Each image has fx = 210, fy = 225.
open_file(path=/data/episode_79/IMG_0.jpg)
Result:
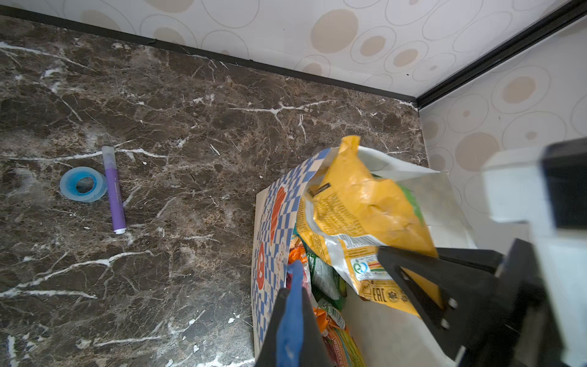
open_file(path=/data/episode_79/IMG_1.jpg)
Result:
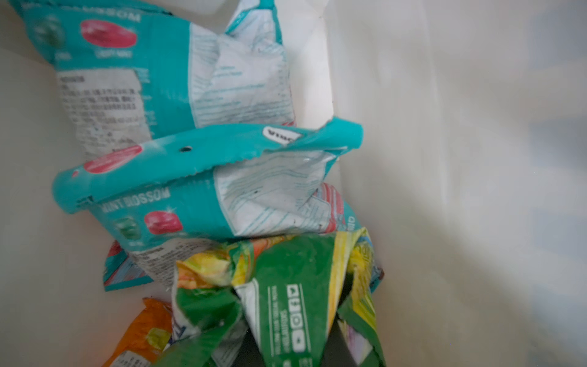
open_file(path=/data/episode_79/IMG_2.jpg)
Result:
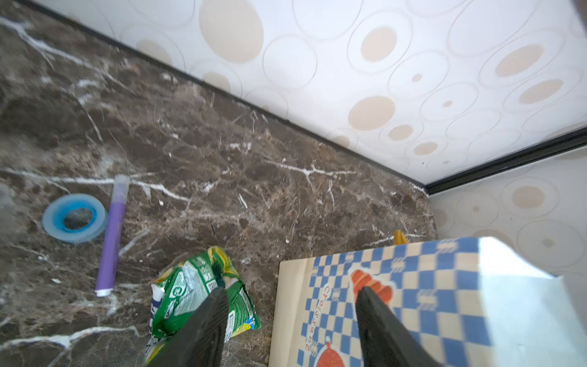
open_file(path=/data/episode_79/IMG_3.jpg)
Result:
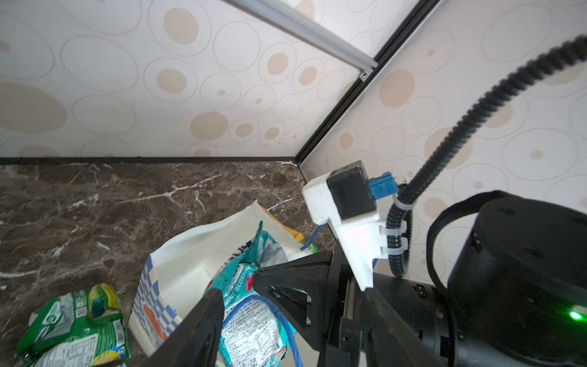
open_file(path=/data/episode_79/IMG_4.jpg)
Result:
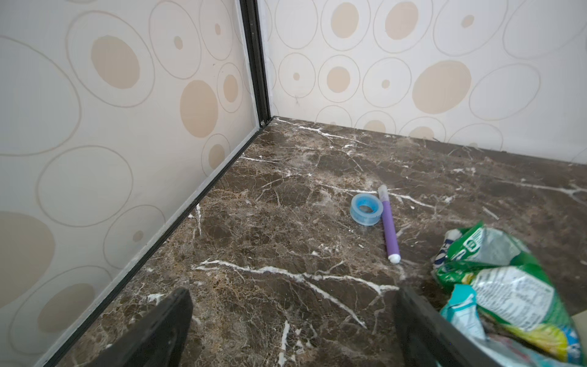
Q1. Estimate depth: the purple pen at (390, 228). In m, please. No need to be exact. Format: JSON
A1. {"value_m": 0.30}

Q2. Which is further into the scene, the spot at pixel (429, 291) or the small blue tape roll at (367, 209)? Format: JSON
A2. {"value": "small blue tape roll at (367, 209)"}

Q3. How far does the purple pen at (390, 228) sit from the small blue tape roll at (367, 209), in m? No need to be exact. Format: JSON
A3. {"value_m": 0.05}

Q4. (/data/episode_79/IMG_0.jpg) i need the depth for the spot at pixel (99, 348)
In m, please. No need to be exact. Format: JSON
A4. {"value_m": 0.29}

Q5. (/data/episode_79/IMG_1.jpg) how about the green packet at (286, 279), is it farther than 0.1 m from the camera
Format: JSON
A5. {"value": false}

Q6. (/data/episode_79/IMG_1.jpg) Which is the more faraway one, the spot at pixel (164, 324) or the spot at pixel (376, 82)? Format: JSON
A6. {"value": "spot at pixel (164, 324)"}

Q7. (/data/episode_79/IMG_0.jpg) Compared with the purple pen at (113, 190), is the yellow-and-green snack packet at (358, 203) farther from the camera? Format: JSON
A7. {"value": false}

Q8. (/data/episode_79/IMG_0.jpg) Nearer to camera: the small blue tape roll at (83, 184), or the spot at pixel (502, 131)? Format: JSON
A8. {"value": "small blue tape roll at (83, 184)"}

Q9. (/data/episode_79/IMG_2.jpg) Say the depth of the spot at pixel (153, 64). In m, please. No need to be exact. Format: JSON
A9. {"value_m": 0.36}

